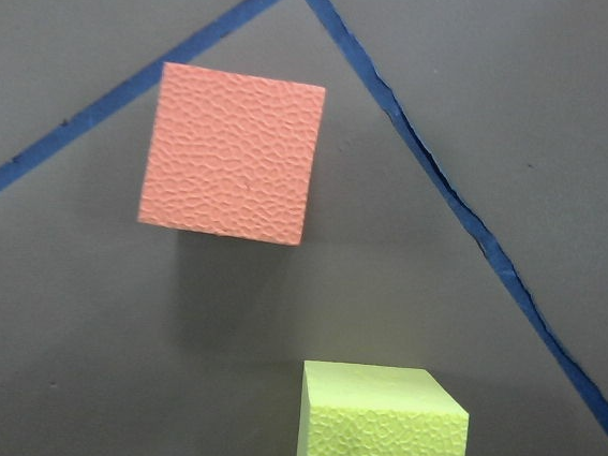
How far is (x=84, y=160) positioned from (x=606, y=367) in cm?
27.4

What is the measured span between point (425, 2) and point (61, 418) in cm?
26.7

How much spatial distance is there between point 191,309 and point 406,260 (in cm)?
10.7

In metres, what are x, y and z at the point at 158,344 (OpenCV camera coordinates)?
(-0.070, 0.056, 0.239)

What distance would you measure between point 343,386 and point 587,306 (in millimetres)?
133

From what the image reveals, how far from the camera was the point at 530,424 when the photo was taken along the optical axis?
0.801ft

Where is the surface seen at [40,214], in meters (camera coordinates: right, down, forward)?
(-0.126, -0.007, 0.238)

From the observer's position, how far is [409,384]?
0.704 ft

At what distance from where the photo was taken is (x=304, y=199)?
182 mm

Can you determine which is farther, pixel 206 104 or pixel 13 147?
pixel 13 147

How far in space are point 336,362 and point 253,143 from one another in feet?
0.387

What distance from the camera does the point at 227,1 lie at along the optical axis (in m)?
0.242

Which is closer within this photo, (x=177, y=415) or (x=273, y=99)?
(x=273, y=99)

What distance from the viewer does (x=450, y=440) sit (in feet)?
0.599

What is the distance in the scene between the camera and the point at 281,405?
24.1 cm

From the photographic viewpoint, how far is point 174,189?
0.592 ft

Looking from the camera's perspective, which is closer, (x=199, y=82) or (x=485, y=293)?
(x=199, y=82)

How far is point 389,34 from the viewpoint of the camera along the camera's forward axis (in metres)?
0.244

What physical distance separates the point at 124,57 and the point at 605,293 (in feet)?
0.859

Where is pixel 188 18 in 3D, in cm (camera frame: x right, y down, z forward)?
(-5.6, -10.1, 24.1)

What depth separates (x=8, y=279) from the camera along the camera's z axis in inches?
9.34
